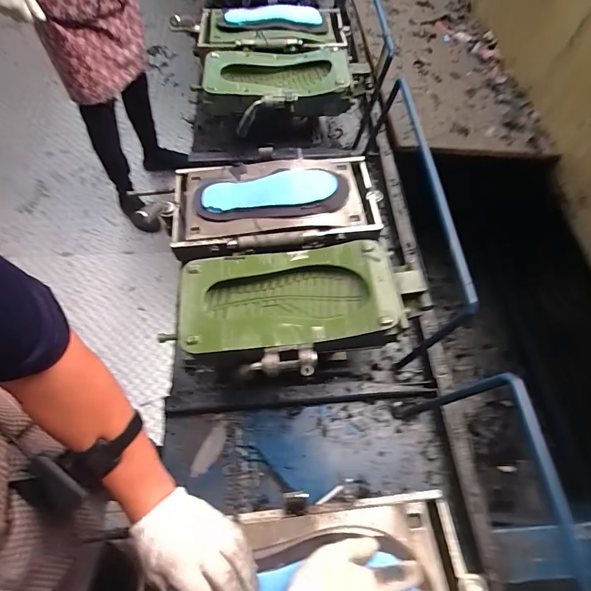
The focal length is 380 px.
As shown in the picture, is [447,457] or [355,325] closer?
[355,325]

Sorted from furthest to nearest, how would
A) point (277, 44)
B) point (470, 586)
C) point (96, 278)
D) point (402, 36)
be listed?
point (96, 278), point (402, 36), point (277, 44), point (470, 586)

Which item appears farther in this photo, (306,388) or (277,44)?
(277,44)

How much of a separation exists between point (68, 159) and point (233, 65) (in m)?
1.634

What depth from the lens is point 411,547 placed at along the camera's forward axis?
0.453 m

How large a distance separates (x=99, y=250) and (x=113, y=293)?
27.6 centimetres

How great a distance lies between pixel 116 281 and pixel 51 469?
141.0 centimetres

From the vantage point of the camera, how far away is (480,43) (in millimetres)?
1310

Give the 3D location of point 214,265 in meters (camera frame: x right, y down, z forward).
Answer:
(-0.138, -0.051, 0.643)

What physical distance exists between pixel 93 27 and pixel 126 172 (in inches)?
21.60

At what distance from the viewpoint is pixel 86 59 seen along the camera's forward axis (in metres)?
1.333

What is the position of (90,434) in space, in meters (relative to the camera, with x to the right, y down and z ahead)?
(-0.213, 0.144, 0.394)

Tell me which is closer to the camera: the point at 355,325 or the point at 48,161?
the point at 355,325

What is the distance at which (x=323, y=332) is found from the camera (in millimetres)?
580

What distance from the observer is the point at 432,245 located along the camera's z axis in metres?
1.589

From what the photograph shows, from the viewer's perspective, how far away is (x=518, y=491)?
1.223 m

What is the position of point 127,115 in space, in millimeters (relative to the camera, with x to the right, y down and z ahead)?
(-862, -926, 1946)

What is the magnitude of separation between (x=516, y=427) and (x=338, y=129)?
116.8cm

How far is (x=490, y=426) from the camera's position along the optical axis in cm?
136.6

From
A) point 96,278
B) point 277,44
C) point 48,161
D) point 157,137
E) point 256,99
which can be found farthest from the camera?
point 48,161

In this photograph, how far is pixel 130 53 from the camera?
146.2 centimetres

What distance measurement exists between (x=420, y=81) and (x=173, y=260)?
1187mm

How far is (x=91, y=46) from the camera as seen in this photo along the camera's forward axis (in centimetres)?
132.5
